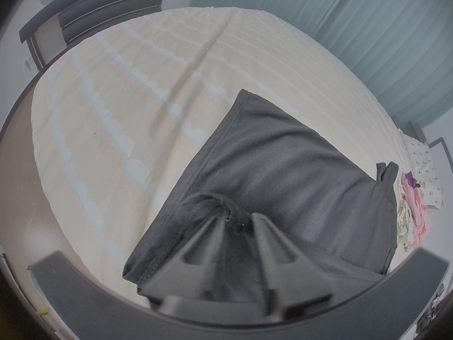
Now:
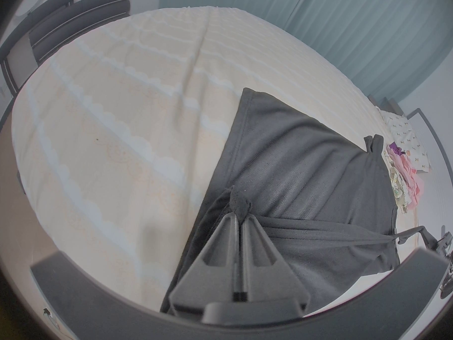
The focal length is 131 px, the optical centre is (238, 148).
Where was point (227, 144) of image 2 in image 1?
[199, 154]
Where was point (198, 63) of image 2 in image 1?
[198, 68]
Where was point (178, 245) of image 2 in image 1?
[135, 233]
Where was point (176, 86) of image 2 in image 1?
[169, 91]
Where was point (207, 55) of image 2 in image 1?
[211, 60]
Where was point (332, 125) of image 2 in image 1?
[339, 145]
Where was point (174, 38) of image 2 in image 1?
[185, 40]
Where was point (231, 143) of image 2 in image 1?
[203, 153]
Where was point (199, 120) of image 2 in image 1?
[181, 127]
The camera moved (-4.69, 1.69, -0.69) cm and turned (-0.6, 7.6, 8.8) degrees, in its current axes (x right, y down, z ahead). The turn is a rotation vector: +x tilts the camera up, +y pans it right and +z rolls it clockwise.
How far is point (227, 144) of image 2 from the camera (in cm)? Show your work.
In image 1: (199, 154)
Lens distortion: small
Corrected for the turn = (199, 154) rotated by (0.6, -7.6, -8.8) degrees = (181, 160)
Shift in x = 181 − 227 = -46 px
Pixels from centre = 181 − 238 = -57 px
Depth = (focal length × move right − pixels from centre × move ahead) / shift = (131 × (-4.69) − (-57) × (-0.69)) / (-46) = (-614.39 − 39.33) / (-46) = -653.72 / (-46) = 14.2 cm
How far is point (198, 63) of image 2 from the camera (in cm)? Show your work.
In image 1: (198, 68)
Lens distortion: too large to triangulate
Depth by eye ≈ 19.2 cm
